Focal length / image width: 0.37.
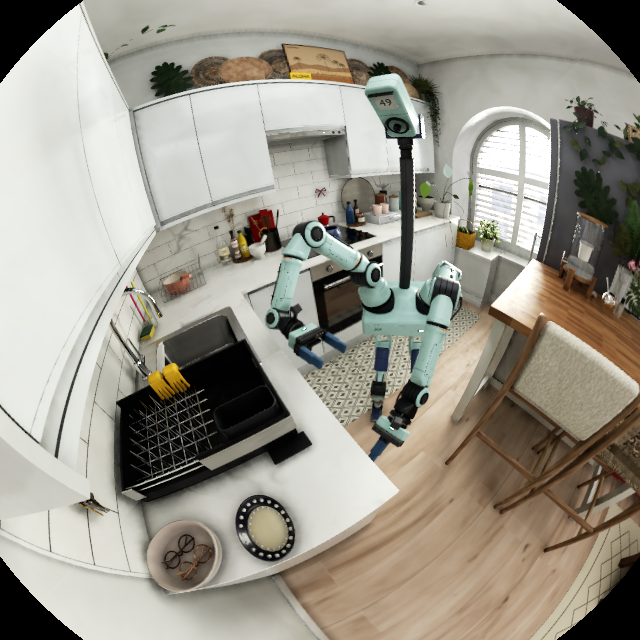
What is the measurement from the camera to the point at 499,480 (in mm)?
926

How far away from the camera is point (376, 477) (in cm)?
44.0

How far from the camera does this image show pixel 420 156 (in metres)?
1.743

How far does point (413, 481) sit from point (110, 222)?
1.695 meters

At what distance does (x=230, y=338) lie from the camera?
113.0 cm

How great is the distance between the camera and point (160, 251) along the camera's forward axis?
1358 millimetres

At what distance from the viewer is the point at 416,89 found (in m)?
1.399

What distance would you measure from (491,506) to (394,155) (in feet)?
8.503

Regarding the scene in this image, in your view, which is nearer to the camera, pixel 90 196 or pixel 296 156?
pixel 90 196

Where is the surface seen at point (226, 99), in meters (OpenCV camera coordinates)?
(-0.523, -1.234, 0.863)

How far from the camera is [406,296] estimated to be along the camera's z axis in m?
1.009

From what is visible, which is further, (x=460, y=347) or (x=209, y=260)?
(x=460, y=347)

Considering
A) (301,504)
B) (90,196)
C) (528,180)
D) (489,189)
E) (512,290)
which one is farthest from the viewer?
(489,189)

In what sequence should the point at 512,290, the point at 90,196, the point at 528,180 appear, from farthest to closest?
the point at 528,180 > the point at 512,290 > the point at 90,196

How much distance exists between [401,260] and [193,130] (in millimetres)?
1286

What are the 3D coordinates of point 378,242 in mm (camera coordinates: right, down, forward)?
(405, -536, 1567)

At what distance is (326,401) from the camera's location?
65.17 inches

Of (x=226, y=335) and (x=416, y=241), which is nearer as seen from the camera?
(x=226, y=335)

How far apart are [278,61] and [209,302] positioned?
1647 mm

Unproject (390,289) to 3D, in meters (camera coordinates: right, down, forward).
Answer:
(0.320, -0.138, 1.050)

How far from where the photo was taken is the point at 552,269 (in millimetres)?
1005

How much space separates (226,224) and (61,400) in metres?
1.666

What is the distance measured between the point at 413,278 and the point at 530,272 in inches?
43.08
